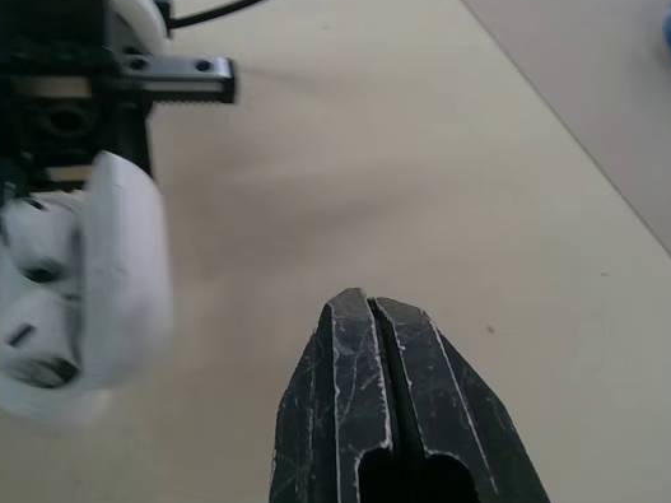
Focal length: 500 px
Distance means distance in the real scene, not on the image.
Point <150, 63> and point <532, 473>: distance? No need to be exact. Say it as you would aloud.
one hundred forty-six millimetres
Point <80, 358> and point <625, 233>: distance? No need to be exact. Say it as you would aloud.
two hundred seventy-two millimetres
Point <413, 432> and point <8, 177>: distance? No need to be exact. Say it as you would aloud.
one hundred twenty-seven millimetres
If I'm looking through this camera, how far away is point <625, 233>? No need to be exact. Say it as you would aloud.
two hundred sixty-eight millimetres
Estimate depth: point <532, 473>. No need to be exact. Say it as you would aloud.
sixty millimetres
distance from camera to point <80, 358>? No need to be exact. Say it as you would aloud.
ninety-five millimetres
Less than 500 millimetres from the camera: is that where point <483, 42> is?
yes
